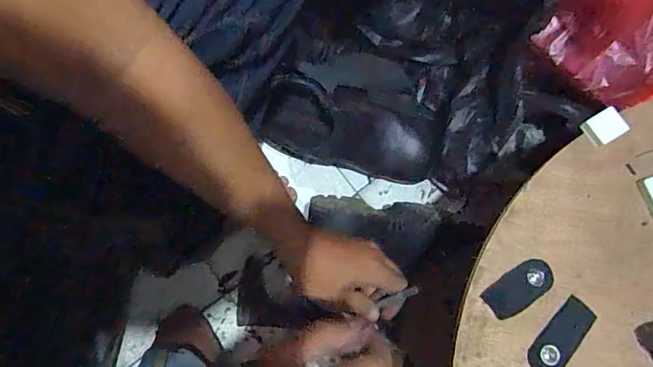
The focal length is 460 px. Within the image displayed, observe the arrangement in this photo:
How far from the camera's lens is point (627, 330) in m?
0.34

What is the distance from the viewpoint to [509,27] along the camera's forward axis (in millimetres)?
615

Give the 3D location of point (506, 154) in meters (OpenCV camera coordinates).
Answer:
(0.266, -0.043, 0.677)

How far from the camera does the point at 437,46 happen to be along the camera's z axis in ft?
2.16

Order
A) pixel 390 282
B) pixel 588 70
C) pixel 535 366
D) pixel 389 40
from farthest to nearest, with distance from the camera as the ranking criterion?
pixel 389 40
pixel 588 70
pixel 390 282
pixel 535 366

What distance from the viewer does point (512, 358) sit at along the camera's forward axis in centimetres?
34.5

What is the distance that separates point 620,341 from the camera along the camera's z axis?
344 millimetres

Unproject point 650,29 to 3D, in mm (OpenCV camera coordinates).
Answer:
(393, -187, 556)

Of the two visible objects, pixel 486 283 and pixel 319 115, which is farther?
pixel 319 115

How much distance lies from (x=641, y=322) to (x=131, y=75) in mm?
393

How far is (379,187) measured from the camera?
71.3 cm

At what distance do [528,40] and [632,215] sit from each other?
0.32 metres

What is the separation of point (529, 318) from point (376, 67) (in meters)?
0.44

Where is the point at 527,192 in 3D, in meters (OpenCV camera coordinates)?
(0.163, 0.008, 0.371)

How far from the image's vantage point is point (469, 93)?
23.40 inches

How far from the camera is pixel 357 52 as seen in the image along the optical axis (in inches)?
26.99

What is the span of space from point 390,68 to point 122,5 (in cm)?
49.4

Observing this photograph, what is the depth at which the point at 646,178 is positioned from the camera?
36.7 centimetres

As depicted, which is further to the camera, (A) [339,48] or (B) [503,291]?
(A) [339,48]

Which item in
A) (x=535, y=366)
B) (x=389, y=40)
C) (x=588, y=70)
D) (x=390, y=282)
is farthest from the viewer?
(x=389, y=40)

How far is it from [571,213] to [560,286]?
6.0 cm

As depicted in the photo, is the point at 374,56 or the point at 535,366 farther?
the point at 374,56

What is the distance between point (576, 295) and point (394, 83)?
419mm
